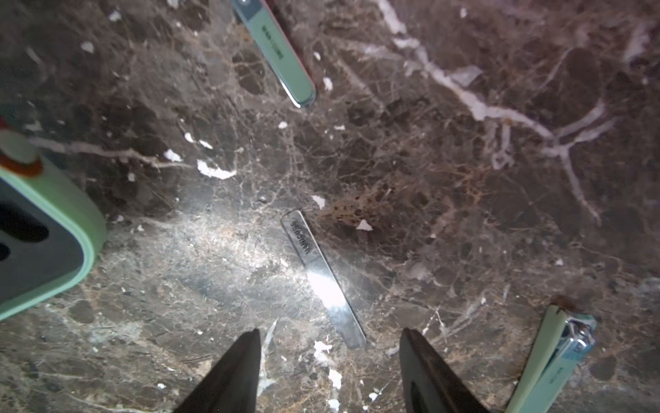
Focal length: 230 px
Tell me how far into the scene the mint clipper sits, measured from the camera. Roughly is fine. Say it as you would aloud.
one hundred six millimetres
Please check if the thin metal nail file's width goes beyond 28 millimetres. Return a boolean.
false
What depth does the camera see the thin metal nail file at? Roughly is fine. Say it as you would aloud.
one hundred thirty-seven millimetres
How long is the thin metal nail file please? Roughly is fine. Say it as you would aloud.
ninety-one millimetres
